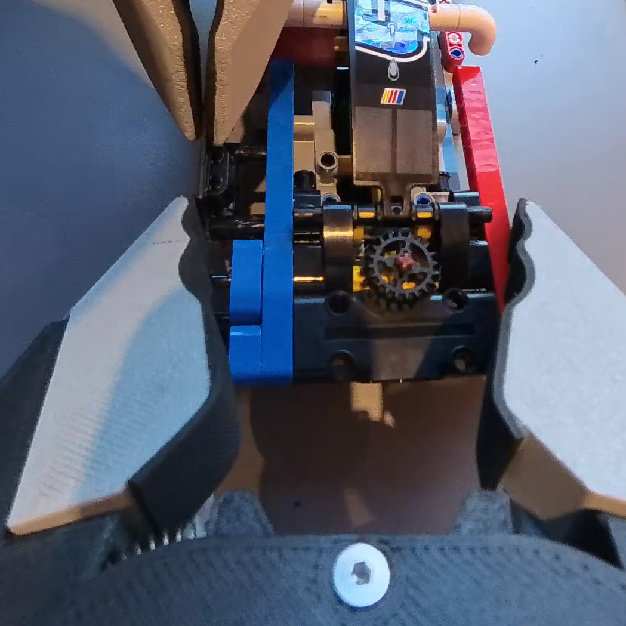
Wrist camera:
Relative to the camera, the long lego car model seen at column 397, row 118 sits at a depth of 123 millimetres.
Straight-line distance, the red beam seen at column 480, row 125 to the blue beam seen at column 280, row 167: 66 millimetres.
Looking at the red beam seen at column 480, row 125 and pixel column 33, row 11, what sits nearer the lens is the red beam seen at column 480, row 125.
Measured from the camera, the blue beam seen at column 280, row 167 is 137 millimetres away.
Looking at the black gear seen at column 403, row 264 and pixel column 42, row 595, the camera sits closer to pixel column 42, row 595.
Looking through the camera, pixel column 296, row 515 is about 163 millimetres away.
